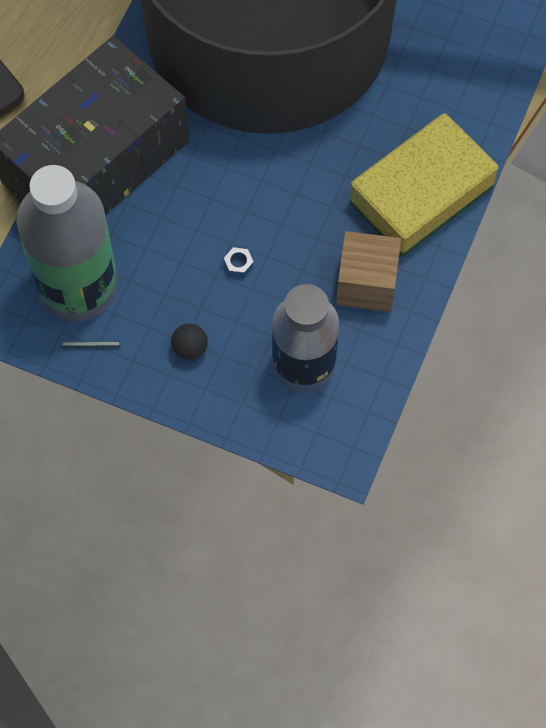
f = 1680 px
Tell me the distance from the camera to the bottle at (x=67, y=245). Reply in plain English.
Judging by eye, the bottle at (x=67, y=245) is 1.14 m from the camera.
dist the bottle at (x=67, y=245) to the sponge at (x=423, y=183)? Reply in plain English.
A straight line from the bottle at (x=67, y=245) to the sponge at (x=423, y=183) would be 0.28 m long.
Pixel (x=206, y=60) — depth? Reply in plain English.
The depth at pixel (x=206, y=60) is 1.22 m.
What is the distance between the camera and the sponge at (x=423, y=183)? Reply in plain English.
Along the camera's viewing axis, the sponge at (x=423, y=183) is 1.25 m out.
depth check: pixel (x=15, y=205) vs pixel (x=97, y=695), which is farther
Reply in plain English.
Of pixel (x=15, y=205) and pixel (x=97, y=695), the more remote from the camera is pixel (x=97, y=695).
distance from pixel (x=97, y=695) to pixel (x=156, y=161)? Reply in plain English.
The 3D distance between pixel (x=97, y=695) and pixel (x=156, y=161) comes to 0.89 m.
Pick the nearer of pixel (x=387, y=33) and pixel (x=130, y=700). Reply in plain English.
Between pixel (x=130, y=700) and pixel (x=387, y=33), the nearer to the camera turns out to be pixel (x=387, y=33).
